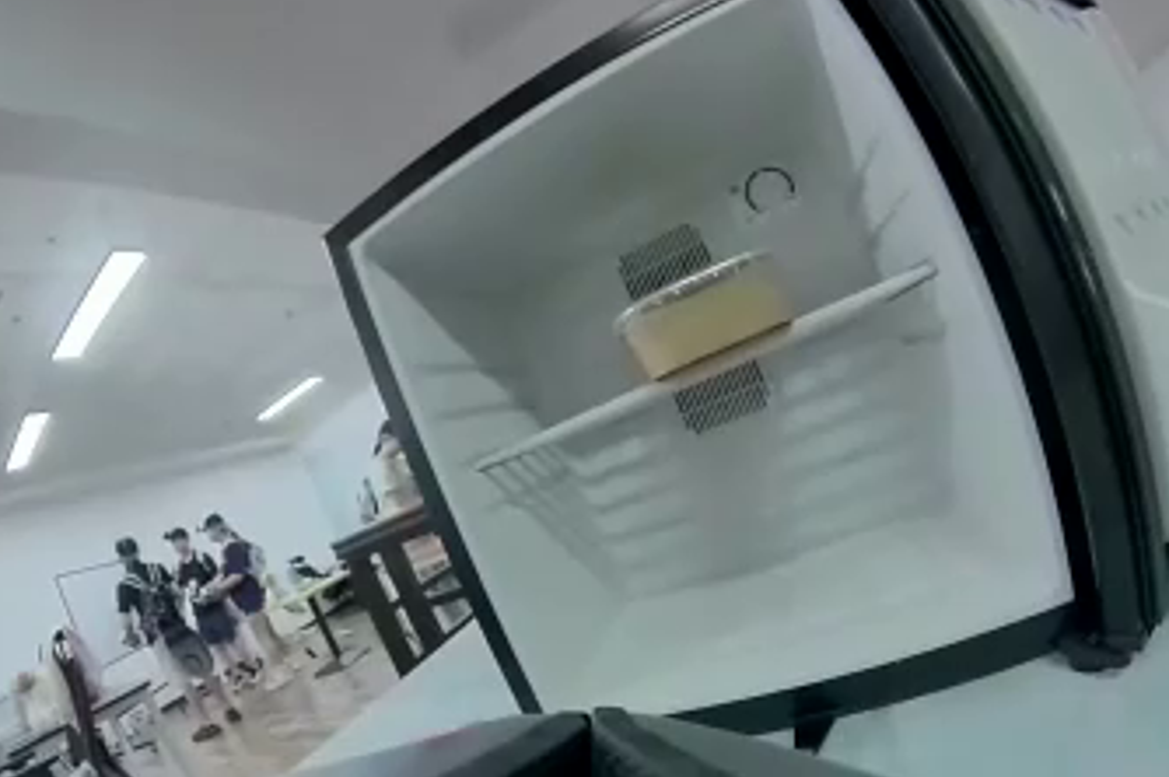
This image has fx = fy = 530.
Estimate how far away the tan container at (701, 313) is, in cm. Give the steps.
Actual size: about 9.8 cm
Edge pixels: (631, 347), (778, 283)
Size in pixels = sqrt((778 - 631)^2 + (347 - 283)^2) = 160 px
Depth = focal length * actual size / size in pixels = 530 * 9.8 / 160 = 32.5 cm
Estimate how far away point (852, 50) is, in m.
0.243
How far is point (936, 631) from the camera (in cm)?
28.7
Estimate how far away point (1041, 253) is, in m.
0.200
